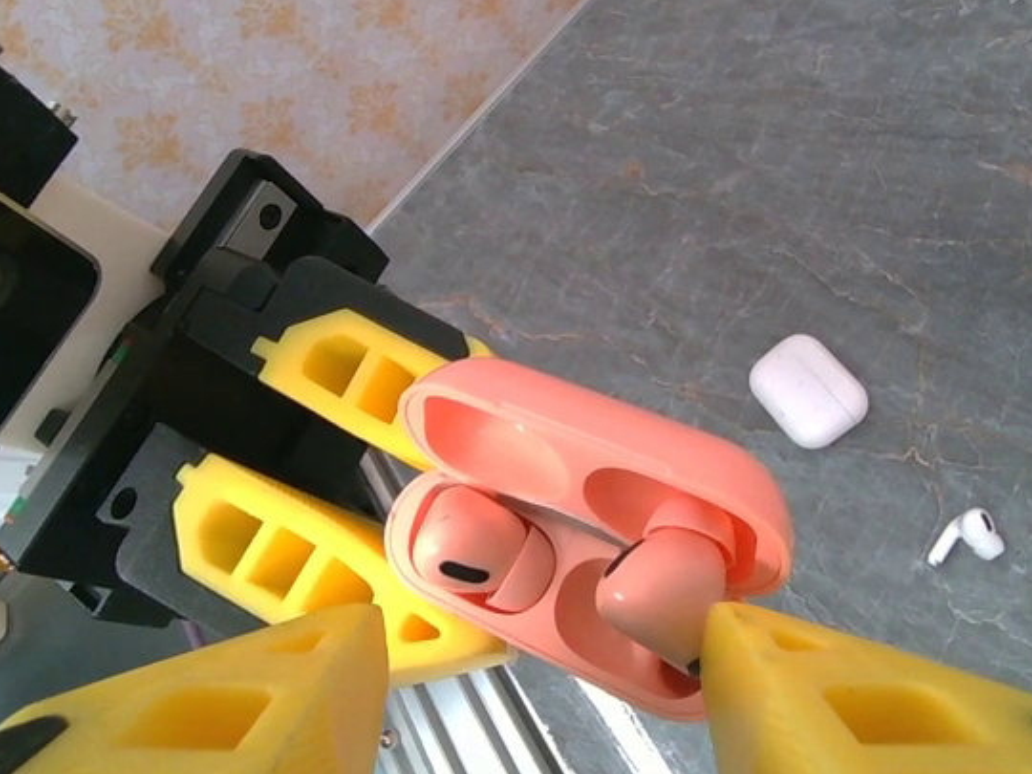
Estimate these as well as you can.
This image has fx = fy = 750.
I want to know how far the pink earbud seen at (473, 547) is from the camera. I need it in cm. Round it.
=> About 11 centimeters.
